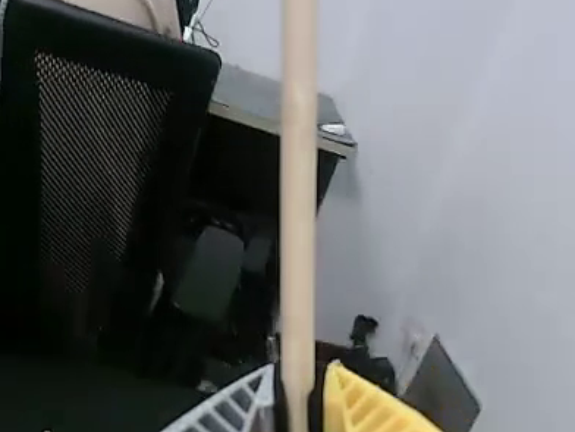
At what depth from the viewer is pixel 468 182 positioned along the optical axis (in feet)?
4.372

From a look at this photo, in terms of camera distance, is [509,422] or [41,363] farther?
[509,422]

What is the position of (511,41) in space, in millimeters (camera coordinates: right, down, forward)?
(434, -337, 1299)

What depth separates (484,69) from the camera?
1355 millimetres

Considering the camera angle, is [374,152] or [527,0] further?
[374,152]

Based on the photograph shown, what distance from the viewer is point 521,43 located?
4.159ft

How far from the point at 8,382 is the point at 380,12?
4.647 ft

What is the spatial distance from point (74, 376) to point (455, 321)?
95.3cm

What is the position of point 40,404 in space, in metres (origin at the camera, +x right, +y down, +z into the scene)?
(-0.157, 0.120, 0.430)

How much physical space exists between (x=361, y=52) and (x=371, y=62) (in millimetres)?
57

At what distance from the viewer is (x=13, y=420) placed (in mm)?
411

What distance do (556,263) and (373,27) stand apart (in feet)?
2.825

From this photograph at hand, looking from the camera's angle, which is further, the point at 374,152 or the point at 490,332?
the point at 374,152

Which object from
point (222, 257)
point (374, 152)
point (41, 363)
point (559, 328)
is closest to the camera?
point (41, 363)

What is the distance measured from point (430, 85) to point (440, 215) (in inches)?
11.85

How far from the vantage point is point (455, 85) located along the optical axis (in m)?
1.425

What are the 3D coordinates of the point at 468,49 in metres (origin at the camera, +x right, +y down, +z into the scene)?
(0.381, -0.349, 1.410)

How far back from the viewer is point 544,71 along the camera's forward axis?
1187mm

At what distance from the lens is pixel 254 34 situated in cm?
183.7

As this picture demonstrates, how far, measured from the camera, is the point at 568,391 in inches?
38.11

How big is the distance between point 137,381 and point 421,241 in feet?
3.461

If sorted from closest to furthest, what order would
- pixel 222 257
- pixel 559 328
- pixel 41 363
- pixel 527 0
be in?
pixel 41 363, pixel 222 257, pixel 559 328, pixel 527 0

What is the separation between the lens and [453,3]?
1464mm
